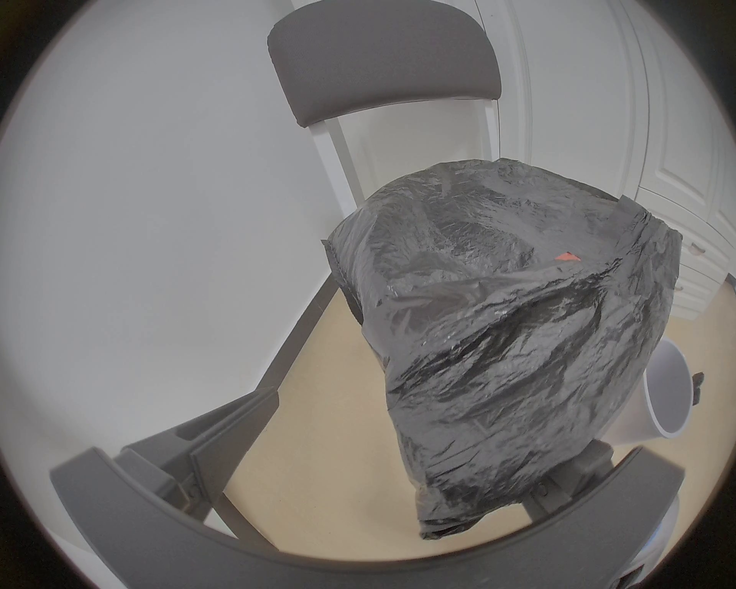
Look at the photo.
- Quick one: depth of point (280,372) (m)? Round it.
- 0.68 meters
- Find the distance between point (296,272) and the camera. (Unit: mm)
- 707 millimeters
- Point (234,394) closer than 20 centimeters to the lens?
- no
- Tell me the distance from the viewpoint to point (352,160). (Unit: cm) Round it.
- 52 centimeters
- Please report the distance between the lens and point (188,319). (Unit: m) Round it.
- 0.41 meters
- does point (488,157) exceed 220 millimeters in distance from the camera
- yes
